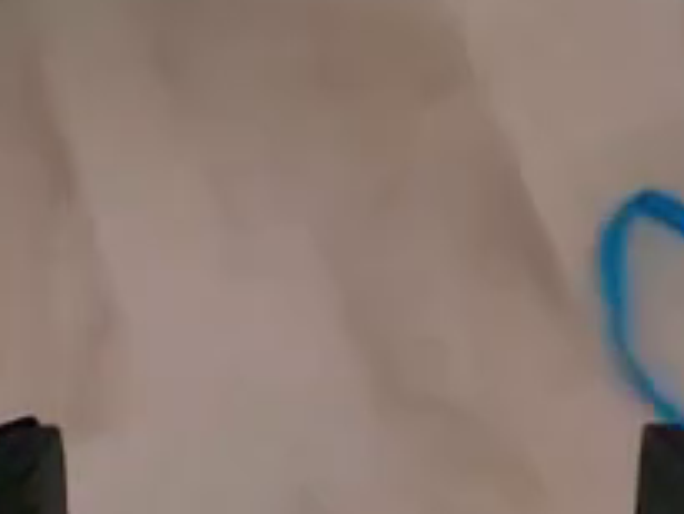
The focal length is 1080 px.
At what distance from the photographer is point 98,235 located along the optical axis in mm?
234

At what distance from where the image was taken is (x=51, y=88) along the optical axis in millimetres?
246

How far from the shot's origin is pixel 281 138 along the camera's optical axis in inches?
9.53

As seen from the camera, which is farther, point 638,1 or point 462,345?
point 638,1

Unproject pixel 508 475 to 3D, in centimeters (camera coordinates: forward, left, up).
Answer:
(21.8, -3.3, -4.4)

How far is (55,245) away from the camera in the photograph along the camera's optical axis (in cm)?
23.3

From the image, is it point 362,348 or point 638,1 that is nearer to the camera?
point 362,348

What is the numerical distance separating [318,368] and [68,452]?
5.5 centimetres

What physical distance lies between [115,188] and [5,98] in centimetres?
3.5

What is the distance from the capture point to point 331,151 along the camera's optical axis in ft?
0.79

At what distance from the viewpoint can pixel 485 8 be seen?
25.3 centimetres

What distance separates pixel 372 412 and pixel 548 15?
0.10 metres

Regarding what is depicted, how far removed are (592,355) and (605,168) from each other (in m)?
0.04

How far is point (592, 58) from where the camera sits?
0.25 metres

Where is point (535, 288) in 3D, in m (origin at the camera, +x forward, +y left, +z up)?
(0.231, -0.040, -0.007)

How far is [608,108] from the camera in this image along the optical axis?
0.24 metres

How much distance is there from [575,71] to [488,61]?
0.02 meters

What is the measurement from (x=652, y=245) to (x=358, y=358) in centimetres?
6.7

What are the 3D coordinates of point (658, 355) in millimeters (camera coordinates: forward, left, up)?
(226, -65, -20)

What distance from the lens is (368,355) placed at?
0.23m
